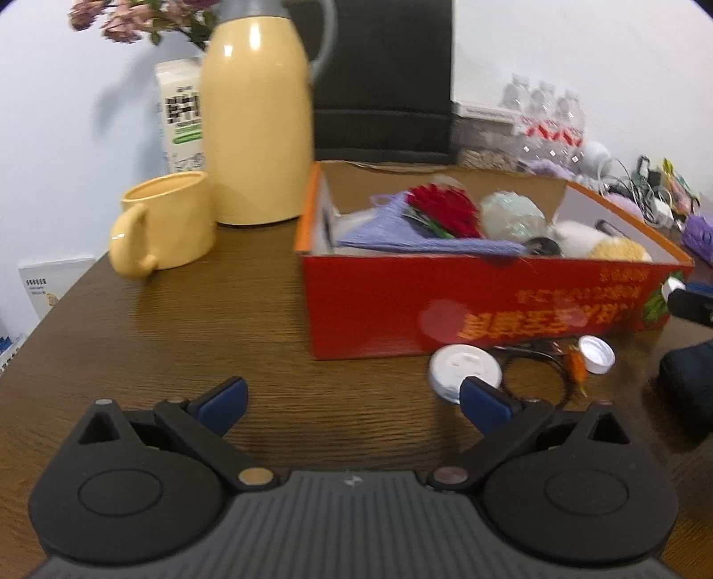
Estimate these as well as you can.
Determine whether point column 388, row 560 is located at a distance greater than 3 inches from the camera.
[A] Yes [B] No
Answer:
B
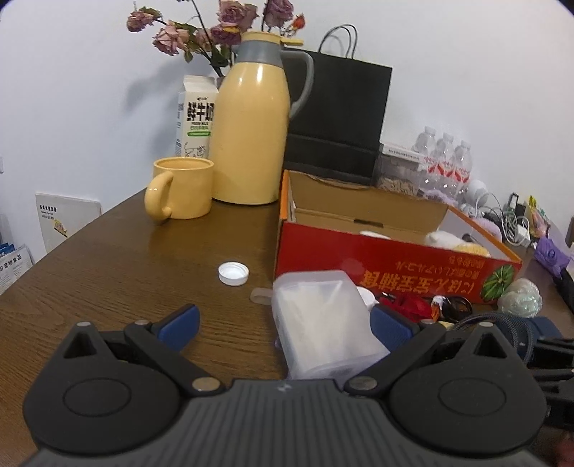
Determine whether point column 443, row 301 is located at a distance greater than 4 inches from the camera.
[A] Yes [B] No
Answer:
A
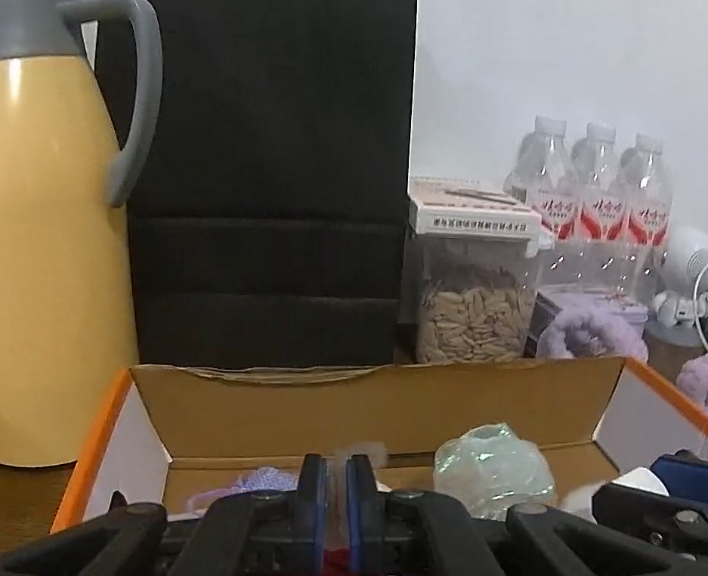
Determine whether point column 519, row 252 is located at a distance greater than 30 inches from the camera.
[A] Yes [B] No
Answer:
B
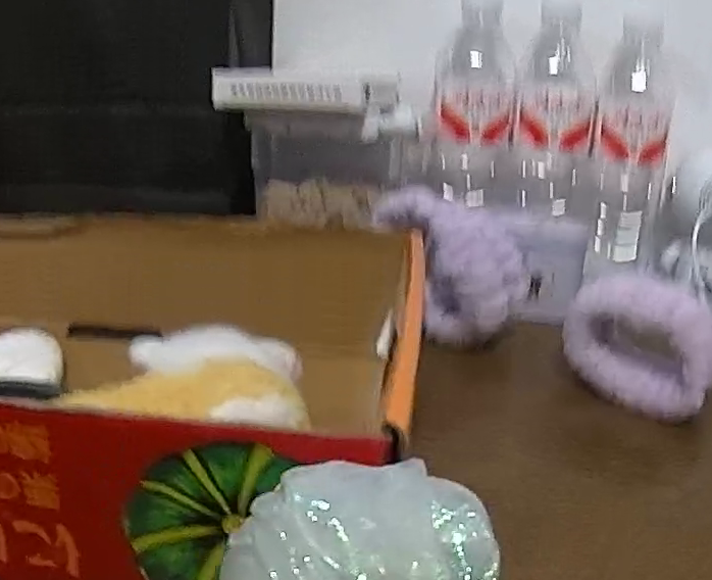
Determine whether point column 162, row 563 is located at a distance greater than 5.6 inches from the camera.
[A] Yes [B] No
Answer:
A
